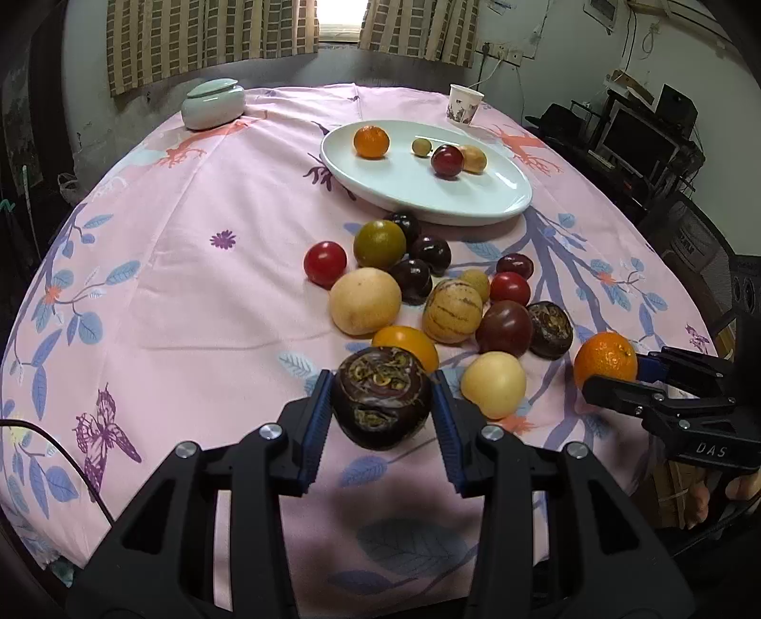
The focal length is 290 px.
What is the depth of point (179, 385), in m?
0.146
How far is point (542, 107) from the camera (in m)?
1.096
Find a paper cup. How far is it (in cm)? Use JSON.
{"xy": [463, 99], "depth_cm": 46.0}
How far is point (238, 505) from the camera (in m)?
0.047
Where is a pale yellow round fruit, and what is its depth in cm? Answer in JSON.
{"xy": [365, 299], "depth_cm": 17.2}
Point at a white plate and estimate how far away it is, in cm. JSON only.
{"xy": [397, 181], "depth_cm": 30.9}
